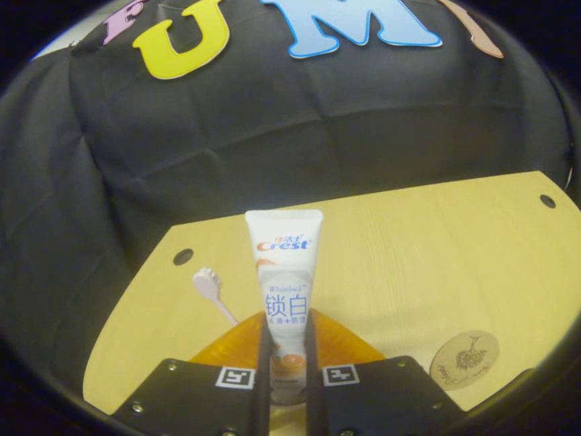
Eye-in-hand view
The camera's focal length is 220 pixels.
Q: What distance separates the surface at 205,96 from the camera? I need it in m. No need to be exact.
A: ~0.44 metres
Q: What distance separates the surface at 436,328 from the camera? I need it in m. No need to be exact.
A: ~0.18 metres
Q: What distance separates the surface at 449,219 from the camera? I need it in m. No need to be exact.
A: ~0.32 metres
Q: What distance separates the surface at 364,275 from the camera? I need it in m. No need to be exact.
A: ~0.29 metres
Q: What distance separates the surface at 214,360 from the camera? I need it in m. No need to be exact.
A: ~0.08 metres
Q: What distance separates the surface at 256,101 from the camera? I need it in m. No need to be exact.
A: ~0.44 metres
